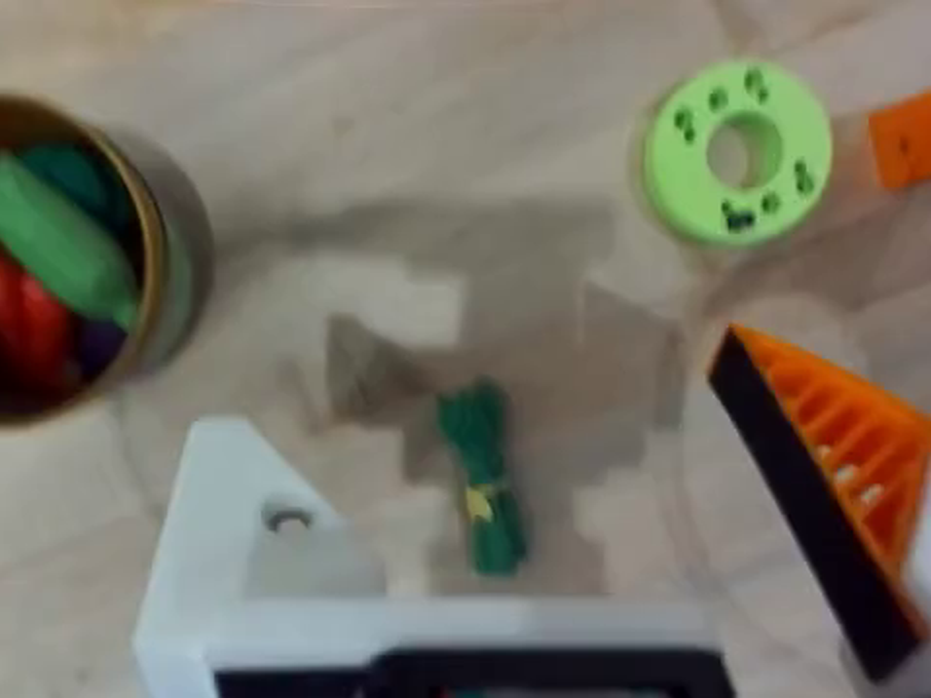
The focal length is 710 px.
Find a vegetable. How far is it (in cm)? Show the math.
Position in the image: (487, 478)
Opposite edges: (467, 387), (497, 575)
Size in the image = √((497 − 467)² + (575 − 387)²) = 190 px
Actual size ≈ 10.1 cm
Depth = focal length × actual size ÷ size in the image = 710 × 10.1 ÷ 190 = 37.7 cm
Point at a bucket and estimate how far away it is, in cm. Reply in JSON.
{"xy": [12, 250], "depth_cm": 31.9}
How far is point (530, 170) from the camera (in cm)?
39.7
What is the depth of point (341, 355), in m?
0.400
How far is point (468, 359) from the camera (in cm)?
39.6
